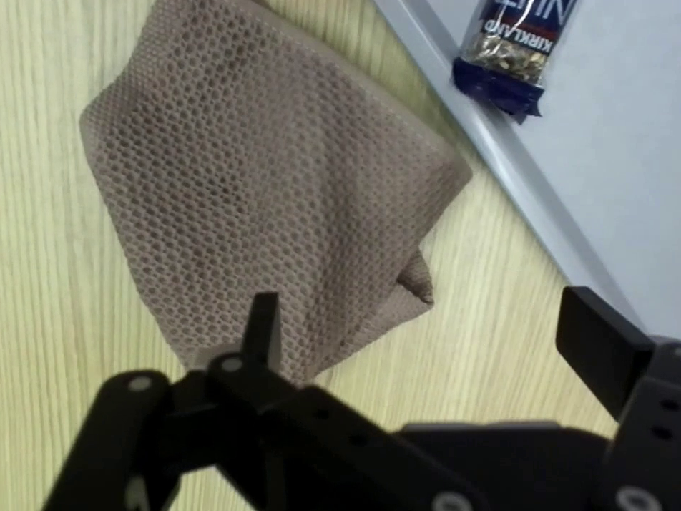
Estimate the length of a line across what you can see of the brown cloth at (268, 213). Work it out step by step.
Actual span ~ 19.1 cm
Opposite edges: (94, 100), (420, 313)
Span in pixels = sqrt((420 - 94)**2 + (313 - 100)**2) = 389 px
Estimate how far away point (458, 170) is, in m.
0.24
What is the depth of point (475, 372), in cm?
30.2
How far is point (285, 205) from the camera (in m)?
0.23
